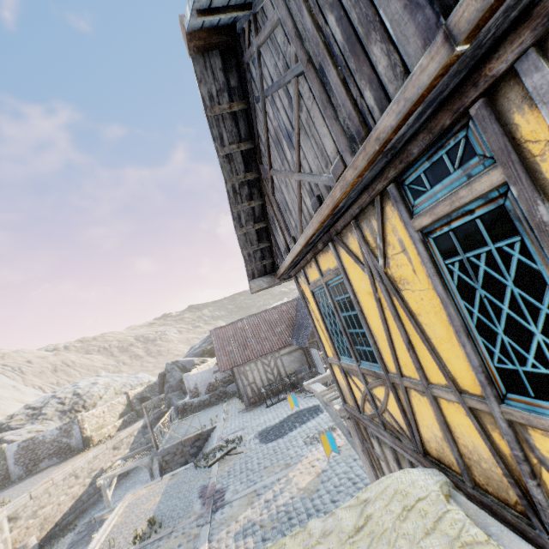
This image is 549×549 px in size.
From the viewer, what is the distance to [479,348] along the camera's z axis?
1933mm

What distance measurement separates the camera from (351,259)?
3.26 m

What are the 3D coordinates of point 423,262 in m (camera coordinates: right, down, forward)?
(1.15, -0.09, 2.12)

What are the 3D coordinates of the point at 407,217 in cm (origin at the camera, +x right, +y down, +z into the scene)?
(103, -44, 212)

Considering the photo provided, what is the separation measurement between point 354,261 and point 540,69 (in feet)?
6.99

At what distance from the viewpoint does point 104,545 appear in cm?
942

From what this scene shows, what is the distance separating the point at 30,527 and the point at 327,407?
24.0 m

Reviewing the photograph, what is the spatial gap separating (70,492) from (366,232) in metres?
29.4

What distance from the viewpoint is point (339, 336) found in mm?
4500

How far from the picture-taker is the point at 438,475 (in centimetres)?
280

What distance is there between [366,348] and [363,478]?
21.4 feet

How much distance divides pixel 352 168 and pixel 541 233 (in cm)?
122

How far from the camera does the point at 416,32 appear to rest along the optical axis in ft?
4.27

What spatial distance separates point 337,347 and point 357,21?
422 cm

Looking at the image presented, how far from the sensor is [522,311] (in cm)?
156

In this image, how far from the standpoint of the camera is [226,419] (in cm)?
1845

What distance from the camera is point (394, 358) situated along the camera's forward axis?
3.02m

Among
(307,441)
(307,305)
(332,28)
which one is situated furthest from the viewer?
(307,441)

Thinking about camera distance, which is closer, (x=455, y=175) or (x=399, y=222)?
(x=455, y=175)

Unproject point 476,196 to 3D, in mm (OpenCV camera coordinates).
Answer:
(1148, -446, 1561)

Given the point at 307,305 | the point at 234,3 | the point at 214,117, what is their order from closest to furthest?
the point at 234,3
the point at 214,117
the point at 307,305

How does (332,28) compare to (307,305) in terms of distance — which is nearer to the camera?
(332,28)

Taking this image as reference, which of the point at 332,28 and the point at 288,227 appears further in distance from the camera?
the point at 288,227
